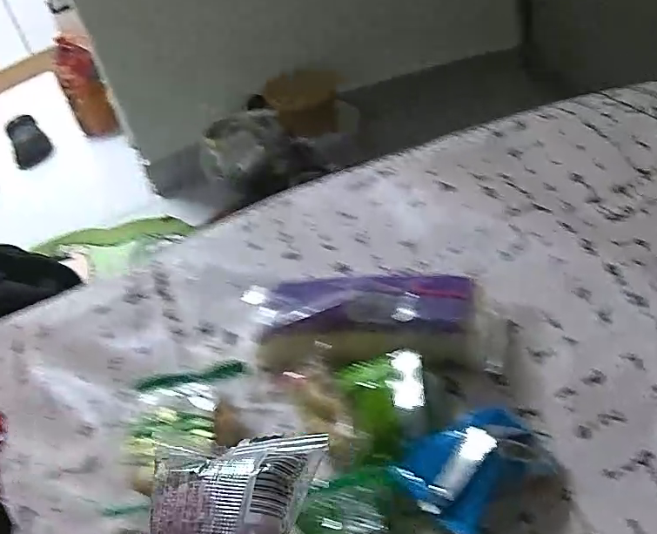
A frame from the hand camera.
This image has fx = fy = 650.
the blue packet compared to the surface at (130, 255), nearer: The blue packet
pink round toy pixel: Not found
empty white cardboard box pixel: Not in view
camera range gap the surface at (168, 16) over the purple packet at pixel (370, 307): 34 inches
